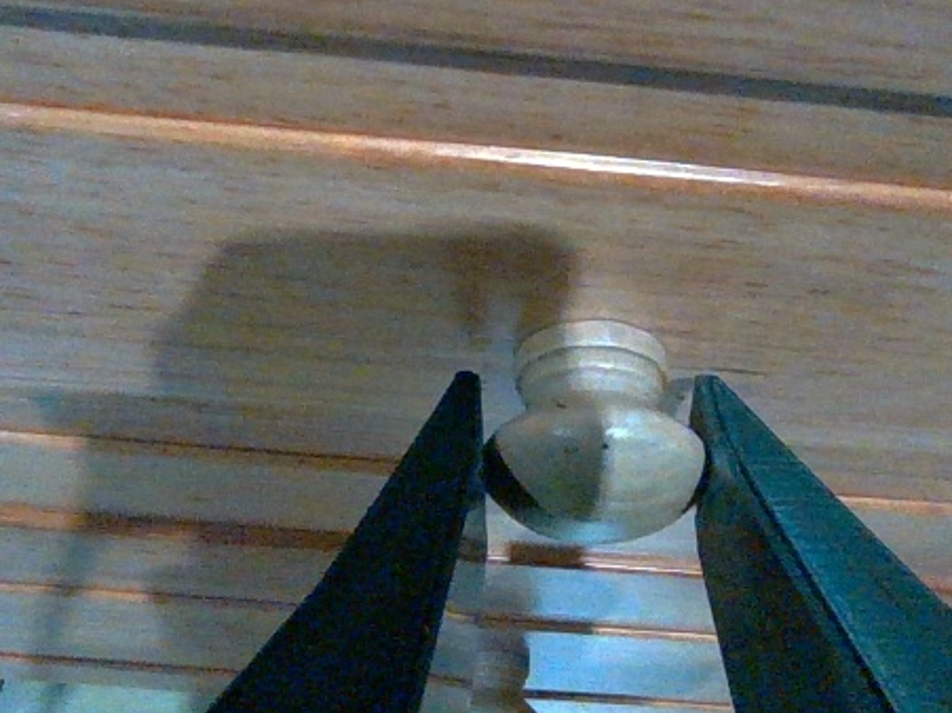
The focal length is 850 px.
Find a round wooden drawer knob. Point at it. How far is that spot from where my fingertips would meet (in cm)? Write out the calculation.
Where the fingertips would meet: pixel (581, 408), depth ≈ 10.2 cm
Round wooden drawer knob: pixel (594, 456), depth ≈ 8.3 cm
Forward = object depth − fingertip depth = 8.3 − 10.2 = -1.9 cm
Right of the fingertips ≈ 0.0 cm
Down from the fingertips ≈ 0.1 cm
Total distance = √(forward² + right² + down²) = √((-1.9)² + 0.0² + 0.1²) = 1.9 cm
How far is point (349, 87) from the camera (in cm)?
6.9
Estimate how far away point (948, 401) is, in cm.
10.4
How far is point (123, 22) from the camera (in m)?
0.065
